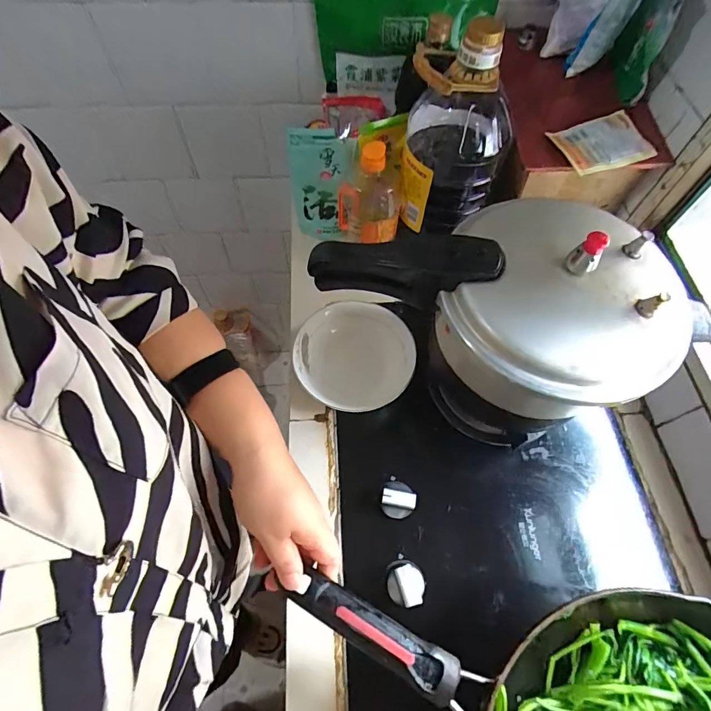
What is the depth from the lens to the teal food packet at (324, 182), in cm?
65.6
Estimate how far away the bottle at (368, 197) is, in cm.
62.5
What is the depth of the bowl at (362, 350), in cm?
59.7
